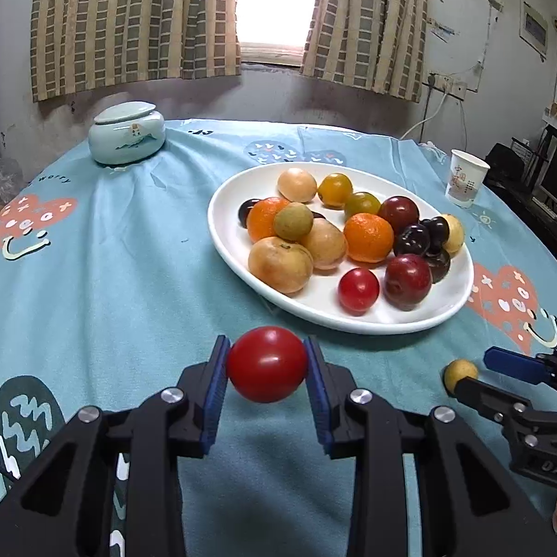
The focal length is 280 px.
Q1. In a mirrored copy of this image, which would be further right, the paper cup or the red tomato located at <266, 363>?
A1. The red tomato.

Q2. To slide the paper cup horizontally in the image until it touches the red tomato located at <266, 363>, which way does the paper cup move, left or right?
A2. Left.

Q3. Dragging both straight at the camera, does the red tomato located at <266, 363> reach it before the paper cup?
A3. Yes.

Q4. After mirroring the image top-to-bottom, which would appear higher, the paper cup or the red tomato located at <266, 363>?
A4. The red tomato.

